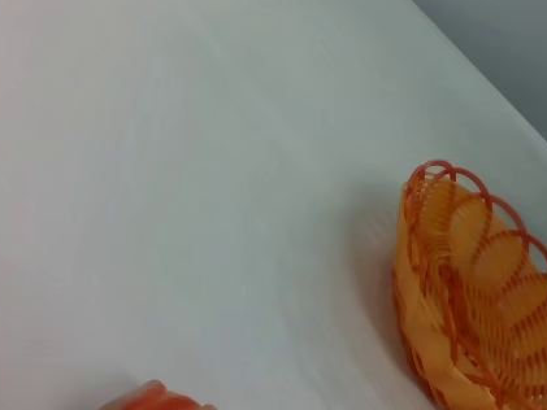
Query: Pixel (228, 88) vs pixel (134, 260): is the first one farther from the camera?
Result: yes
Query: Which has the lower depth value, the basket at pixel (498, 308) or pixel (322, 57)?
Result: the basket at pixel (498, 308)
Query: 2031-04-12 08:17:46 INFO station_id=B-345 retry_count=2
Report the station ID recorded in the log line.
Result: Station ID B-345
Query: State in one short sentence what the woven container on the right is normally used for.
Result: It is normally used for holding or serving items such as fruit or bread.
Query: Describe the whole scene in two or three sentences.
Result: An orange-brown woven basket with a looped rim sits on a plain, pale surface at the right side of the view. Part of a reddish-orange object shows at the bottom edge. The rest of the surface is empty, with a grey area beyond its edge in the top right corner.
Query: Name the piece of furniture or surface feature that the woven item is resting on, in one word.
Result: Table
